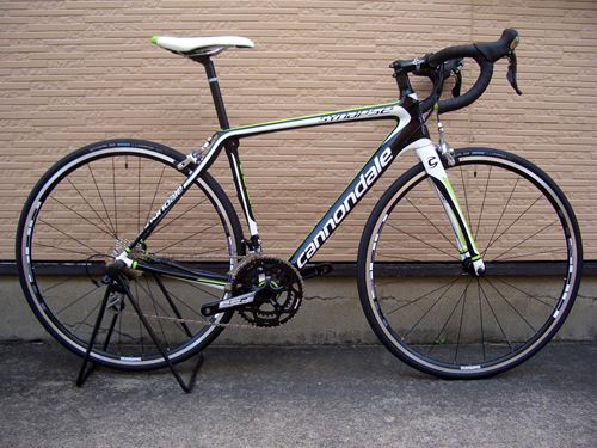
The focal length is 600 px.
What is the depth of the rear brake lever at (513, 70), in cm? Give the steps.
Opposite edges: (511, 51), (519, 95)
Real span ≈ 10.9 cm
Span in the image = √((519 - 511)² + (95 - 51)²) = 45 px
Distance = focal length × real span / span in the image = 600 × 10.9 / 45 = 145.3 cm
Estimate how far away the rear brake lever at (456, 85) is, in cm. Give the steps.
Opposite edges: (460, 70), (454, 97)
Real span ≈ 8.4 cm
Span in the image = √((460 - 454)² + (97 - 70)²) = 28 px
Distance = focal length × real span / span in the image = 600 × 8.4 / 28 = 180.0 cm
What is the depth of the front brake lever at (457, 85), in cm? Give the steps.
Opposite edges: (460, 70), (454, 97)
Real span ≈ 8.4 cm
Span in the image = √((460 - 454)² + (97 - 70)²) = 28 px
Distance = focal length × real span / span in the image = 600 × 8.4 / 28 = 180.0 cm
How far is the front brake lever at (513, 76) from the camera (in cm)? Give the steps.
Opposite edges: (511, 51), (519, 95)
Real span ≈ 10.9 cm
Span in the image = √((519 - 511)² + (95 - 51)²) = 45 px
Distance = focal length × real span / span in the image = 600 × 10.9 / 45 = 145.3 cm
